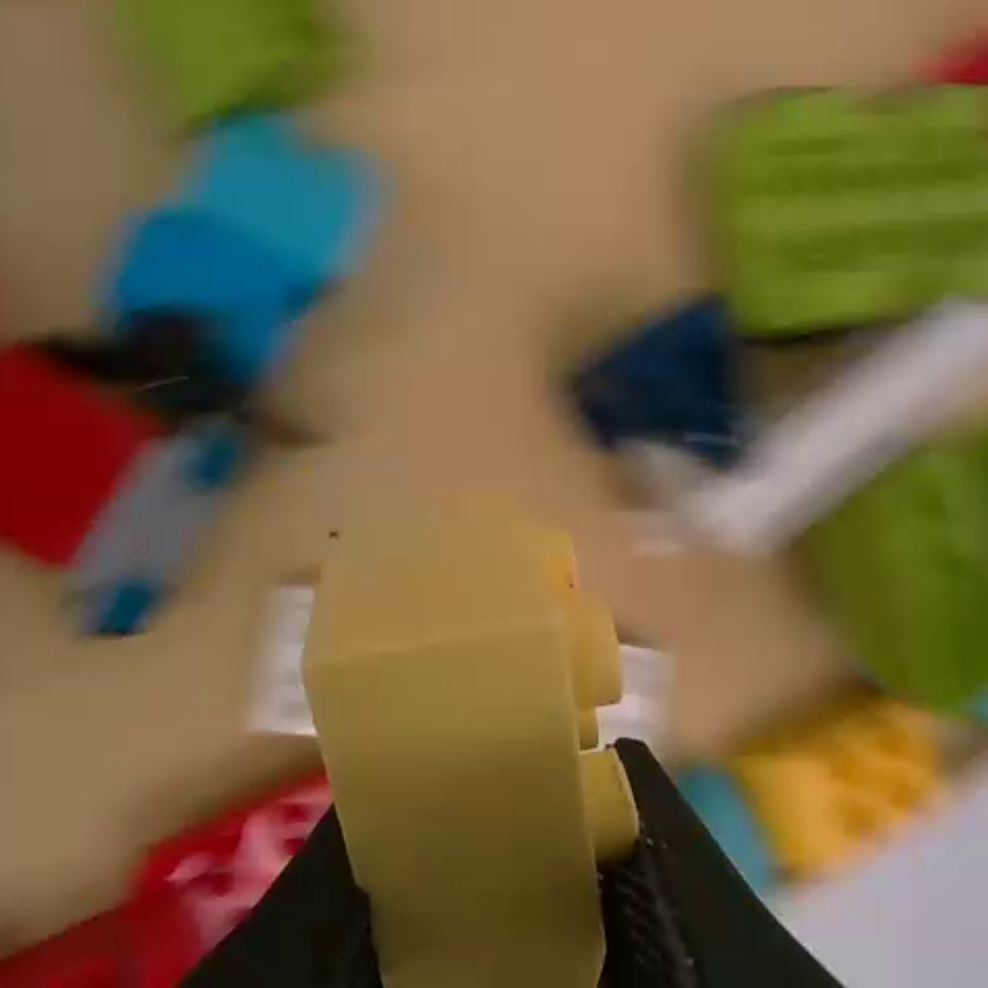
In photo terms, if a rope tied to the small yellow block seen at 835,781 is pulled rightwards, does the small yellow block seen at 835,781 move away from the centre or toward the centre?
away from the centre
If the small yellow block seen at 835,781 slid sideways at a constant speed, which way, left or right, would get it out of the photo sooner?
right
